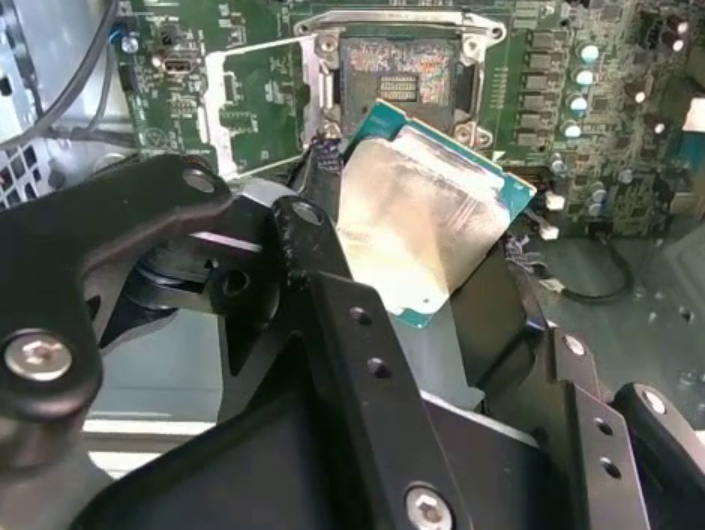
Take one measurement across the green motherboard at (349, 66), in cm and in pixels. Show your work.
Real size ≈ 28.3 cm
Edge pixels: (120, 66), (684, 66)
Size in the image = 684 - 120 = 564 px
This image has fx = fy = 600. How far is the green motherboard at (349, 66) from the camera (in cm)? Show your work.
Depth = focal length × real size / size in the image = 600 × 28.3 / 564 = 30.1 cm
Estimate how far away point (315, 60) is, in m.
0.290
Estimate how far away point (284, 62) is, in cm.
29.9
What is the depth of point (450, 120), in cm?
31.0
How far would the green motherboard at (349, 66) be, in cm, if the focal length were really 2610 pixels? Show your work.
Depth = focal length × real size / size in the image = 2610 × 28.3 / 564 = 131.0 cm
